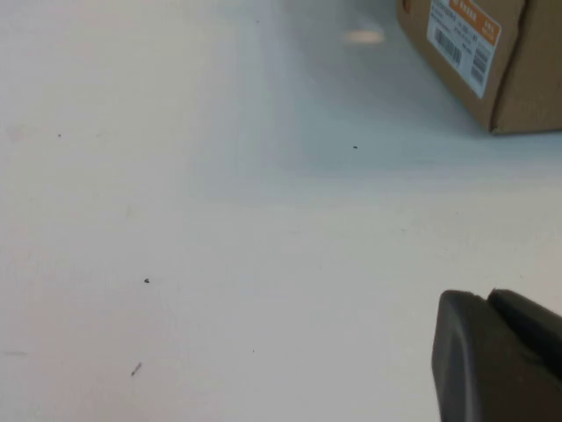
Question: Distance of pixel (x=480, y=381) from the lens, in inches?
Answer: Relative to the camera, pixel (x=480, y=381) sits at a depth of 2.9 in.

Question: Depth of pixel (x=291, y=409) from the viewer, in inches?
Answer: Pixel (x=291, y=409) sits 9.4 in from the camera.

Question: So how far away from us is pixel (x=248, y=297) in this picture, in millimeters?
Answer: Pixel (x=248, y=297) lies at roughly 287 mm from the camera.

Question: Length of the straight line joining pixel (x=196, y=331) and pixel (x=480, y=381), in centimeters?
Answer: A straight line from pixel (x=196, y=331) to pixel (x=480, y=381) would be 21.2 cm long.

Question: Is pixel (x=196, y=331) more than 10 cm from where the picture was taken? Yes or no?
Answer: Yes.

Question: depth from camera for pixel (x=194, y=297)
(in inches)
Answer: Relative to the camera, pixel (x=194, y=297) sits at a depth of 11.3 in.

